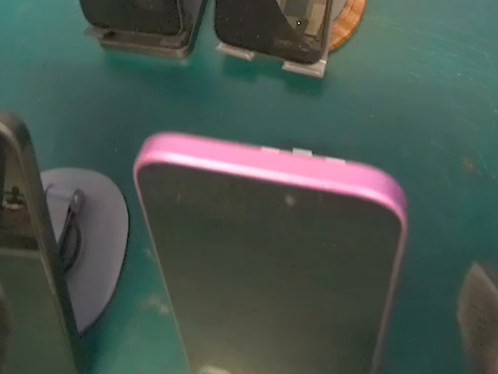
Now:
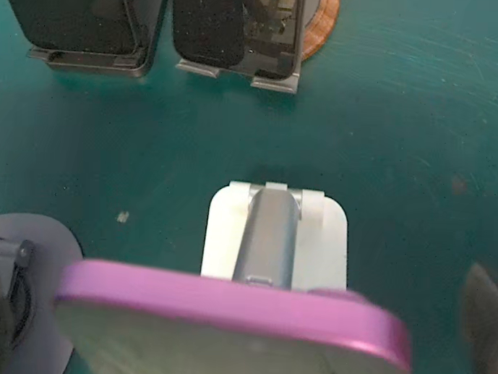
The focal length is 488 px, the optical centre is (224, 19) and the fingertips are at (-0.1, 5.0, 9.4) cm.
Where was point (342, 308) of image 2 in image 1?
[361, 172]
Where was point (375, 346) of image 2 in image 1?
[382, 196]
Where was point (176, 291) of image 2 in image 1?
[230, 156]
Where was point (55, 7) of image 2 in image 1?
out of view
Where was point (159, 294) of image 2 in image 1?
[217, 157]
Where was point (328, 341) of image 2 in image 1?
[347, 191]
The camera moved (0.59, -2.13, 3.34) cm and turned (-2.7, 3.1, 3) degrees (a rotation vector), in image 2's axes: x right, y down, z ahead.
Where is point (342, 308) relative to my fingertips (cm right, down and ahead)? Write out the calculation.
Match in image 1: (361, 172)
Lens distortion: small
Corrected for the turn = (361, 172) rotated by (2.7, -3.1, -3) degrees = (338, 139)
Parallax in y = 139 - 308 = -169 px
Pixels from centre = 139 - 19 = 120 px
Depth = (focal length * move down - pixels from centre * move ahead) / parallax = (488 * (-2.13) - 120 * 3.34) / (-169) = (-1039.44 - 400.8) / (-169) = -1440.24 / (-169) = 8.5 cm
Right of the camera: about 2.1 cm
Down from the camera: about 4.7 cm
Offset = (right, down, depth) - fingertips = (2.1, 4.7, 8.5) - (-0.1, 5.0, 9.4) = (2.2, -0.3, -0.9) cm
Would closing now pinch that exact spot? maybe
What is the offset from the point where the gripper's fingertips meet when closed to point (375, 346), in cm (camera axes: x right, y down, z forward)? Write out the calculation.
Match in image 1: (382, 196)
Lens distortion: small
Corrected for the turn = (382, 196) rotated by (2.7, -3.1, -3) degrees = (359, 160)
Parallax in y = 160 - 346 = -186 px
Pixels from centre = 160 - 19 = 141 px
Depth = (focal length * move down - pixels from centre * move ahead) / parallax = (488 * (-2.13) - 141 * 3.34) / (-186) = (-1039.44 - 470.94) / (-186) = -1510.38 / (-186) = 8.1 cm
Right of the camera: about 2.5 cm
Down from the camera: about 5.1 cm
Offset = (right, down, depth) - fingertips = (2.5, 5.1, 8.1) - (-0.1, 5.0, 9.4) = (2.6, 0.1, -1.3) cm
Would closing now pinch that exact spot? maybe
